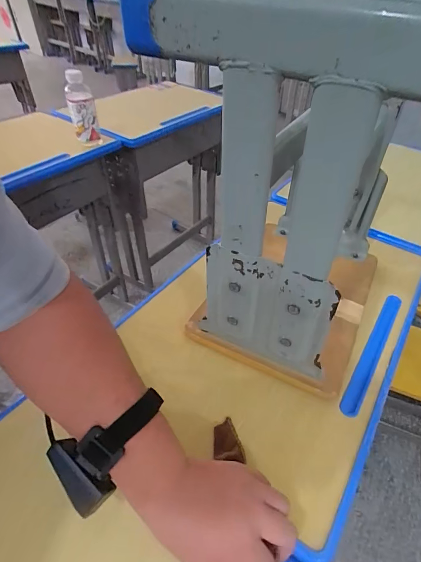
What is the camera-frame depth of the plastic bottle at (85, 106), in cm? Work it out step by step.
Edge pixels: (72, 68), (90, 143)
True size across the view ≈ 20.3 cm
Size in pixels = sqrt((90 - 72)^2 + (143 - 68)^2) = 77 px
Focal length ≈ 340 px
Distance from the camera = focal length * true size / size in pixels = 340 * 20.3 / 77 = 89.6 cm
